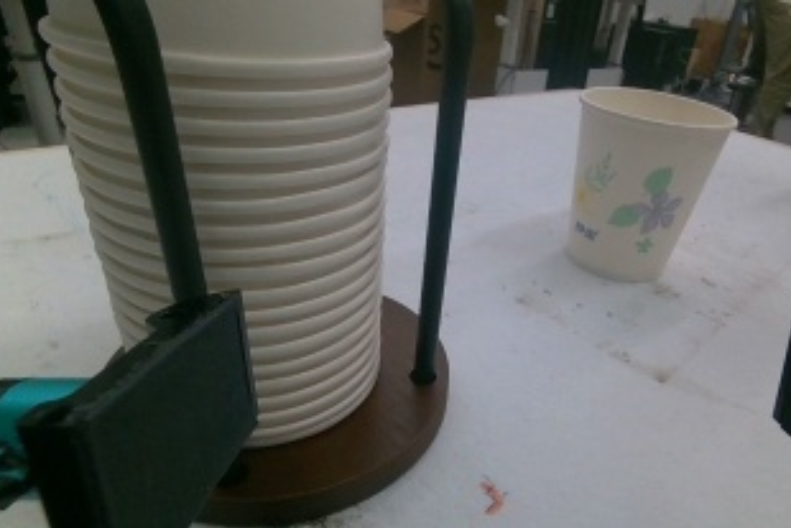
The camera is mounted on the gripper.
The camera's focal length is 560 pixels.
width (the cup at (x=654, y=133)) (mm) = 58
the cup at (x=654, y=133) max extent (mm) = 98
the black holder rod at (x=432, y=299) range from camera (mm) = 162
